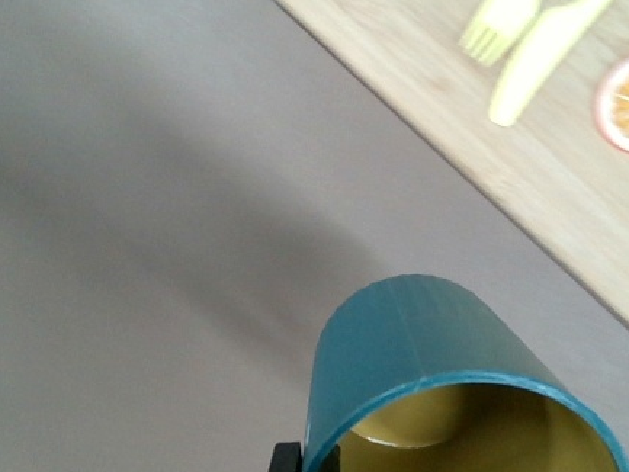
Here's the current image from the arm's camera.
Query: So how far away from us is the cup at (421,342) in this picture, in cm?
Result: approximately 14.4 centimeters
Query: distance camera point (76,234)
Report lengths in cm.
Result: approximately 37.9 centimeters
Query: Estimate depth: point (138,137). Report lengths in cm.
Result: approximately 37.3 centimeters
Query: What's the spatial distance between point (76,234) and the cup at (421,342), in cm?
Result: approximately 30.0 centimeters
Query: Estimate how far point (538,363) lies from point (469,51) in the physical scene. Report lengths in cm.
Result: approximately 24.2 centimeters
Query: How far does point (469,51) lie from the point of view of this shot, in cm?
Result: approximately 33.5 centimeters
